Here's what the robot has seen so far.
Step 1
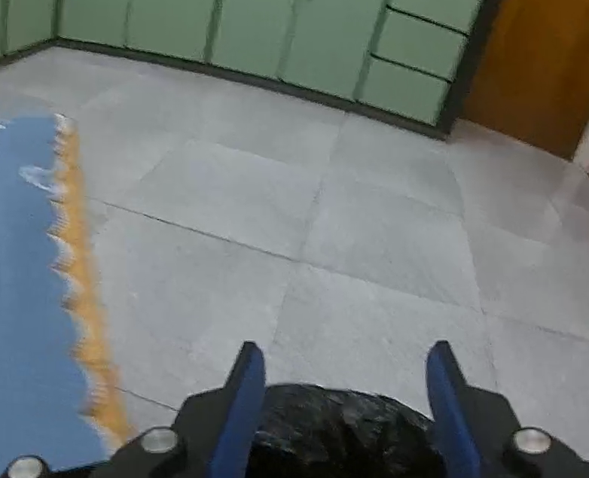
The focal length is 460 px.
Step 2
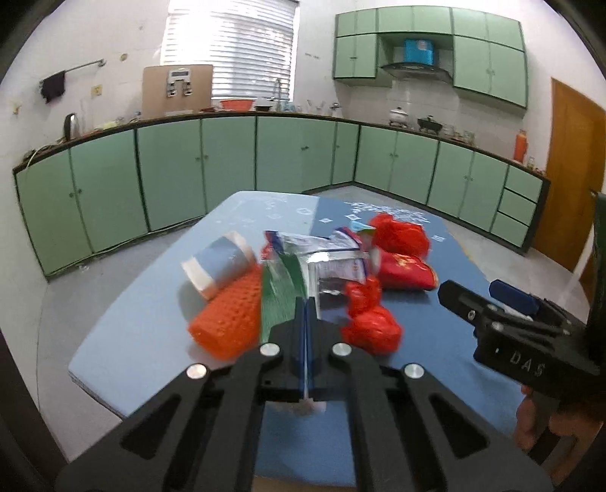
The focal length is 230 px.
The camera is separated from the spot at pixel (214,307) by 0.19 m.
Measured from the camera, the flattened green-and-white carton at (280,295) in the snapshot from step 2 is 0.16 m away.
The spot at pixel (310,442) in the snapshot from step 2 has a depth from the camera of 0.13 m.
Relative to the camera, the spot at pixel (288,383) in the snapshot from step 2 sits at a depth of 0.07 m.
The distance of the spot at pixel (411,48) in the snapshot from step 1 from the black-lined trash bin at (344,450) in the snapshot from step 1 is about 1.83 m.
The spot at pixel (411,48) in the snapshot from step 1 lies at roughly 1.86 m from the camera.
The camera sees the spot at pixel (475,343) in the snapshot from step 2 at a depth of 0.20 m.
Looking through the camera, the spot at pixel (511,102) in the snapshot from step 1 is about 2.39 m away.
